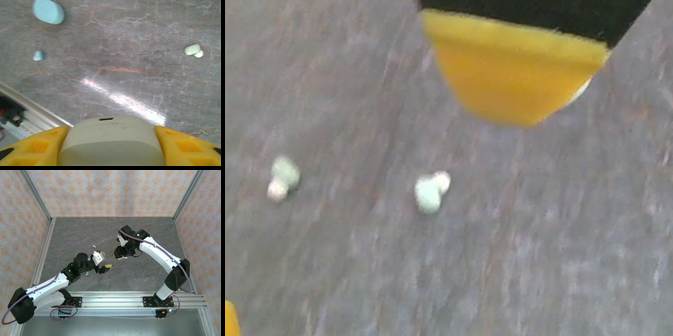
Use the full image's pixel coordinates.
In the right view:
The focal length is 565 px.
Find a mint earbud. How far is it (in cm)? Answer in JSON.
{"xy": [280, 177], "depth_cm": 35.5}
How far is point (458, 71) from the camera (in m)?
0.111
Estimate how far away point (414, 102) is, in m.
0.410
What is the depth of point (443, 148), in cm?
37.5
